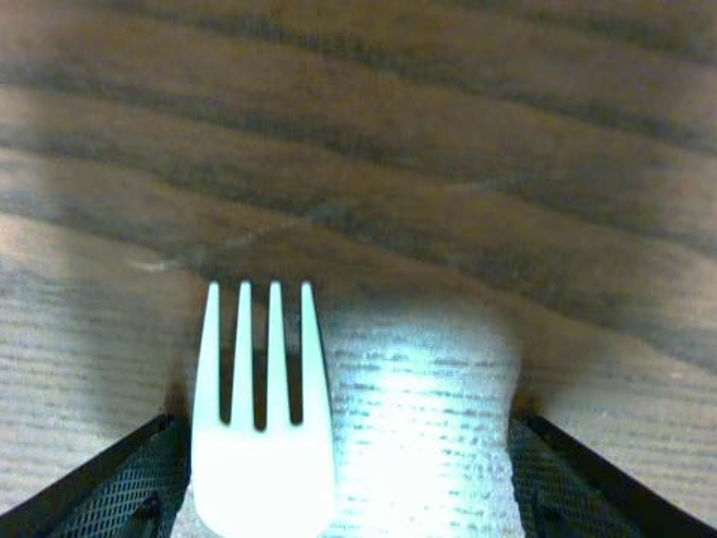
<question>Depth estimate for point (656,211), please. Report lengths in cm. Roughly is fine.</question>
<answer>around 8 cm</answer>
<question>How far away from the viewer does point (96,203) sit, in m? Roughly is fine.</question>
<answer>around 0.08 m</answer>
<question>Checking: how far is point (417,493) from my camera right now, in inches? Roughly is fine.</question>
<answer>around 4 in</answer>
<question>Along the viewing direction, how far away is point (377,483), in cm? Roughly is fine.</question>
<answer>around 10 cm</answer>
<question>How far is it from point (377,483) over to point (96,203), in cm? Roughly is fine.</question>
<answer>around 8 cm</answer>
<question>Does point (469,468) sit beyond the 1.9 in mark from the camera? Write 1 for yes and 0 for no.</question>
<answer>1</answer>
